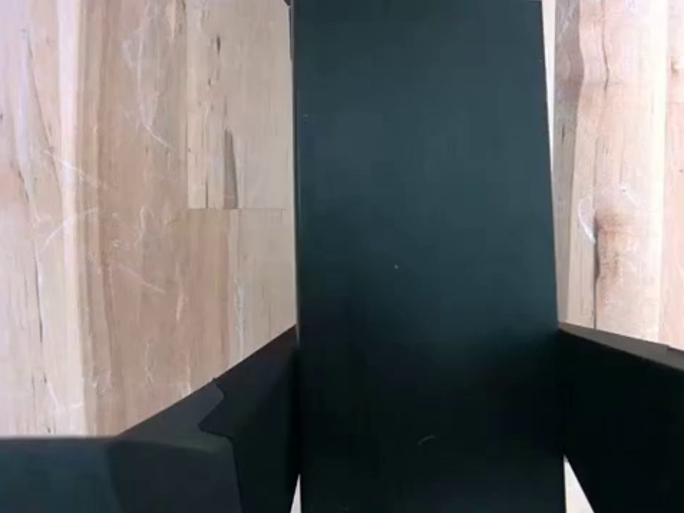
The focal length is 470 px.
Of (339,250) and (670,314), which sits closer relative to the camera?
(339,250)

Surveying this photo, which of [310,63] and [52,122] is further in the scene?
[52,122]

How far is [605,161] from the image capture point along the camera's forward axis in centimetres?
17.0

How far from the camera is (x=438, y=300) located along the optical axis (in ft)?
0.268

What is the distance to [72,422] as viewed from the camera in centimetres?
17.3

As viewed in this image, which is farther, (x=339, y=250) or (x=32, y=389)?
(x=32, y=389)

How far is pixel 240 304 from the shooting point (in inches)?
6.76

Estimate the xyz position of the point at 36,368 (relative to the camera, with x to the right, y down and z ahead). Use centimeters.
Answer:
(-11.0, 4.1, 17.3)

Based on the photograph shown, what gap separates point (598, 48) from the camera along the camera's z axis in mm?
168

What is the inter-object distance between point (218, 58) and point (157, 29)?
24 millimetres

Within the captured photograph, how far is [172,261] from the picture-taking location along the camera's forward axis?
17.2 centimetres

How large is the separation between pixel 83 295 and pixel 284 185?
0.082 m

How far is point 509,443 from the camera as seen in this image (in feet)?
0.272

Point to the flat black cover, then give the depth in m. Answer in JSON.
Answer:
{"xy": [418, 257], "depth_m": 0.081}

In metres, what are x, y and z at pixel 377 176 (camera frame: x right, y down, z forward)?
(0.006, -0.014, 0.081)

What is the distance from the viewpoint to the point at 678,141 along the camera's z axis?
169mm

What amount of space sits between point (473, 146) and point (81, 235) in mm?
148

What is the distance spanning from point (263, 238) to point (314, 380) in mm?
97
